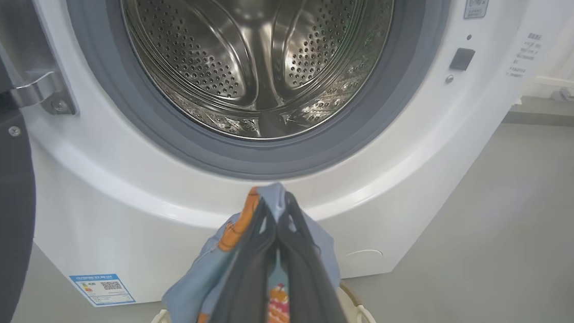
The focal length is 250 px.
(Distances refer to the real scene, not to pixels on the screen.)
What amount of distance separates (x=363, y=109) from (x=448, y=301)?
0.483m

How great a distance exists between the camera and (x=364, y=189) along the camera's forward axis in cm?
36.5

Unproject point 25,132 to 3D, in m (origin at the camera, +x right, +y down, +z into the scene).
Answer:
(-0.197, -0.022, 0.180)

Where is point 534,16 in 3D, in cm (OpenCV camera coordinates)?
(24.0, -14.0, 23.1)

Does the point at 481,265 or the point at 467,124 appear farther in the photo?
the point at 481,265

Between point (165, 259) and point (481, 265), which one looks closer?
point (165, 259)

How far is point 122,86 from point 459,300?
0.700m

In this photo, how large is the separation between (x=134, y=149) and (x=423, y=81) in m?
0.319

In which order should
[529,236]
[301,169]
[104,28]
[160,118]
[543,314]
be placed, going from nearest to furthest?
[104,28]
[160,118]
[301,169]
[543,314]
[529,236]

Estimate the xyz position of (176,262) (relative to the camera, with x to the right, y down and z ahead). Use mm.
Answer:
(-166, 151, 379)

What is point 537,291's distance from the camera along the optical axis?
22.09 inches

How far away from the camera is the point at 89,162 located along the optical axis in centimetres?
25.3

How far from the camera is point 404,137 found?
324 millimetres

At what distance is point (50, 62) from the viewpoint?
186mm

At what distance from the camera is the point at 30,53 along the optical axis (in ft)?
0.562

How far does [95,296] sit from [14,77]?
38.5cm

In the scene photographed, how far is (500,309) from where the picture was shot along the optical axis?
1.724 feet

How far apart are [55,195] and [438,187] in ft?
1.599

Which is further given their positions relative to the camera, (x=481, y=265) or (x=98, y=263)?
(x=481, y=265)

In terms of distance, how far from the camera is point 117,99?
8.76 inches

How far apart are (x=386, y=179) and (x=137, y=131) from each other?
0.311m

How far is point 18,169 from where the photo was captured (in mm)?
176

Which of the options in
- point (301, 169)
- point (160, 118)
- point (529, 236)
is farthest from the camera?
point (529, 236)
